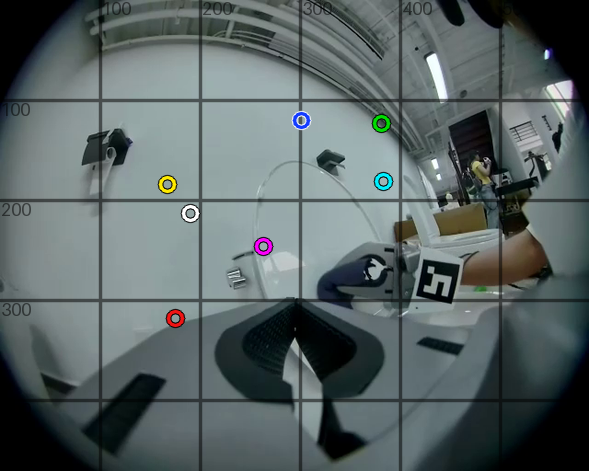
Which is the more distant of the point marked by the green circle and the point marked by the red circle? the point marked by the green circle
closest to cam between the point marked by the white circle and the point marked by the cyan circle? the point marked by the white circle
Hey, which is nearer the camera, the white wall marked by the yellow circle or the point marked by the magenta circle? the point marked by the magenta circle
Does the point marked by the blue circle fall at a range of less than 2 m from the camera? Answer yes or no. yes
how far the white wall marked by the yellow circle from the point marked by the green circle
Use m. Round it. approx. 3.26 m
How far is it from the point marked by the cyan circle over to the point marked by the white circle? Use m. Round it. approx. 1.62 m
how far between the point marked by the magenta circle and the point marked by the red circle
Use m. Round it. approx. 0.44 m
